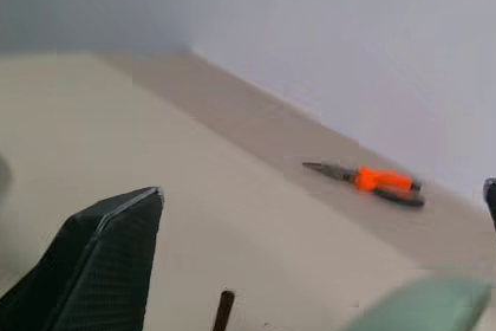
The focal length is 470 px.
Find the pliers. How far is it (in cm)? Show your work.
Pixel: (395, 187)
Edge pixels: (321, 163), (422, 196)
Size in the image = √((422 - 321)² + (196 - 163)²) = 106 px
True size ≈ 13.9 cm
Depth = focal length · true size / size in the image = 470 · 13.9 / 106 = 61.6 cm
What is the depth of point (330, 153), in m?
0.662
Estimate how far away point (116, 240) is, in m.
0.075
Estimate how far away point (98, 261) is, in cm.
6.8
